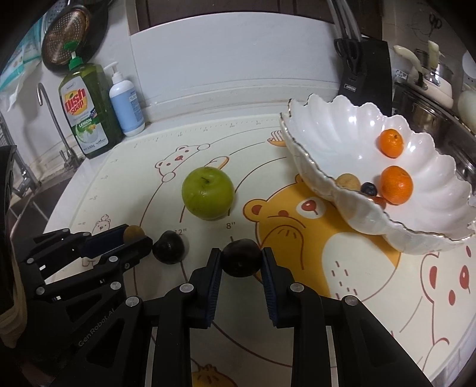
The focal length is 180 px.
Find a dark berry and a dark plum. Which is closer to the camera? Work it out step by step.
Dark berry: pixel (369, 188), depth ≈ 16.1 cm
Dark plum: pixel (242, 261), depth ≈ 10.8 cm
Compare the depths: 10.8 < 16.1
Closer to the camera: dark plum
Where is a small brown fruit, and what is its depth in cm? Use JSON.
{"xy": [347, 182], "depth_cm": 15.8}
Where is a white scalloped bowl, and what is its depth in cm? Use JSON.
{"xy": [333, 140], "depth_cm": 24.5}
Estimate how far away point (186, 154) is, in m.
0.265
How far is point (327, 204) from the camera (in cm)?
18.1
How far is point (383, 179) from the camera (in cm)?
15.7
